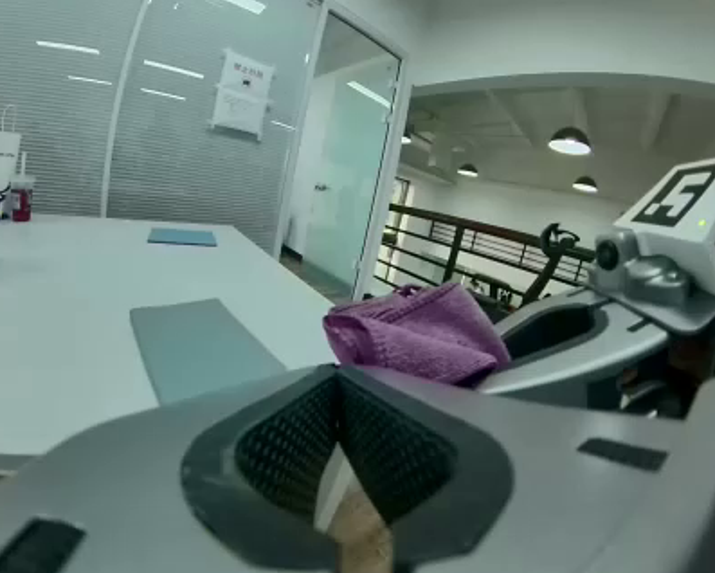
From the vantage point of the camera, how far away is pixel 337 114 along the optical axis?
212.3cm

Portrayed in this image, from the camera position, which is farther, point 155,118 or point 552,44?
point 552,44

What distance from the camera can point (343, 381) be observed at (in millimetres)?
113

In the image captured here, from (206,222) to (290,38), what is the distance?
131.8cm

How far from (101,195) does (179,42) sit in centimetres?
92.8

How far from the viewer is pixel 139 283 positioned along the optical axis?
0.432m

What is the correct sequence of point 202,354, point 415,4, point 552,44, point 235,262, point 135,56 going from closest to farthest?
1. point 202,354
2. point 235,262
3. point 135,56
4. point 552,44
5. point 415,4

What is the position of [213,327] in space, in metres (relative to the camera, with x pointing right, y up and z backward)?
(-0.207, -0.065, -0.370)

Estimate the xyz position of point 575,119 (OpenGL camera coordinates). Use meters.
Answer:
(2.286, 1.556, -2.050)

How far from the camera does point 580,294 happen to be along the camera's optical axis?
0.152 metres

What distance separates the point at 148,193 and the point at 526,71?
255.6cm

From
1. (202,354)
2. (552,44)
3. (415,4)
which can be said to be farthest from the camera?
(415,4)

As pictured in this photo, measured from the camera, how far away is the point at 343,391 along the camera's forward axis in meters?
0.114

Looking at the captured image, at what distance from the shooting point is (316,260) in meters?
2.622

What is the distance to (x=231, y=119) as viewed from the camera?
126.2 cm

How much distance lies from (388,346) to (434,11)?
3157 millimetres

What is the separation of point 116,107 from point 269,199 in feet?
3.408

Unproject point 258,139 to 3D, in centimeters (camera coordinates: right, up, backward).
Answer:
(-60.3, 88.2, -142.2)

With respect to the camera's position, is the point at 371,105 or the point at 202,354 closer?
the point at 202,354

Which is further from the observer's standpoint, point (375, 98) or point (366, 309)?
point (375, 98)

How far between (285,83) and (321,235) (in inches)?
55.48

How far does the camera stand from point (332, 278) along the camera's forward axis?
256.0 cm

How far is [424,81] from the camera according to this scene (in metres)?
1.955
